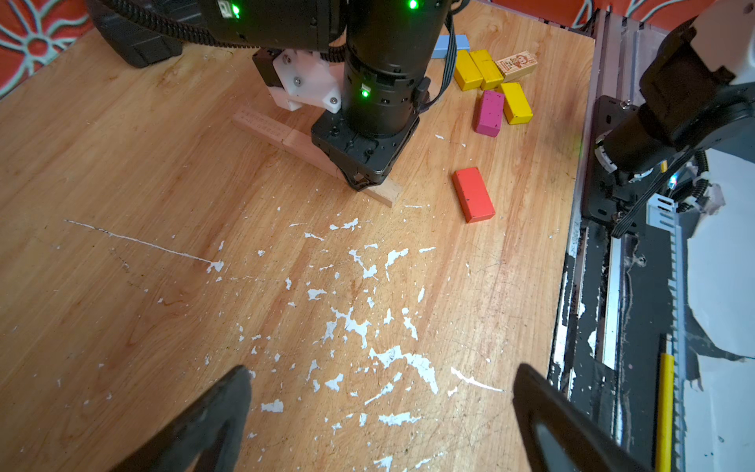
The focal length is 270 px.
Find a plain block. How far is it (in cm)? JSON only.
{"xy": [488, 113], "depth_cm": 35.4}
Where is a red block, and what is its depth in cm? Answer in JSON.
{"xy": [473, 195], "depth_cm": 30.9}
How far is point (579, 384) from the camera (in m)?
0.258
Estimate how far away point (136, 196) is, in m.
0.299
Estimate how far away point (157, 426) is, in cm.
22.5
